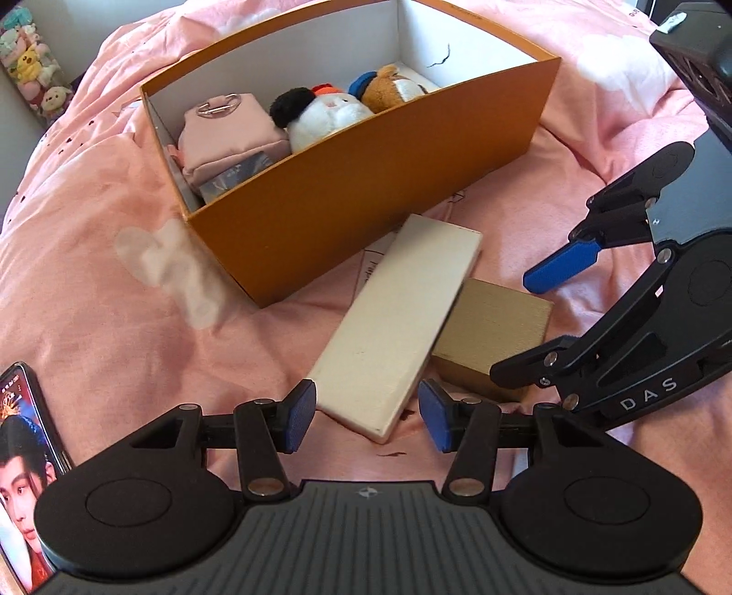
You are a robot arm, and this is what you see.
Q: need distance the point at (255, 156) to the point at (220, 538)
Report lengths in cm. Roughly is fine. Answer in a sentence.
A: The point at (255, 156) and the point at (220, 538) sit about 24 centimeters from each other.
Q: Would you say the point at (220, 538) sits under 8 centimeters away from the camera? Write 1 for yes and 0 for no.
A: 1
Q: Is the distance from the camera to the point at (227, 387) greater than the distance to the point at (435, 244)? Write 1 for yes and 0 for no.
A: 0
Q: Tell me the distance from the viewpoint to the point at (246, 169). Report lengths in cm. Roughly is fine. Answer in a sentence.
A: The point at (246, 169) lies at roughly 22 centimeters from the camera.
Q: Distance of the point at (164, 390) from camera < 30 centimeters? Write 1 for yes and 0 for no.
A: 1
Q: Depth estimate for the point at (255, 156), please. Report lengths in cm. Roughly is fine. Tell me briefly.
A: The camera depth at the point at (255, 156) is 23 centimeters.
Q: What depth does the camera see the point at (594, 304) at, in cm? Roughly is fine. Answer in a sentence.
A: The camera sees the point at (594, 304) at a depth of 22 centimeters.
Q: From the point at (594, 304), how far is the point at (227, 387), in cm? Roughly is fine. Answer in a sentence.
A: The distance of the point at (594, 304) from the point at (227, 387) is about 26 centimeters.
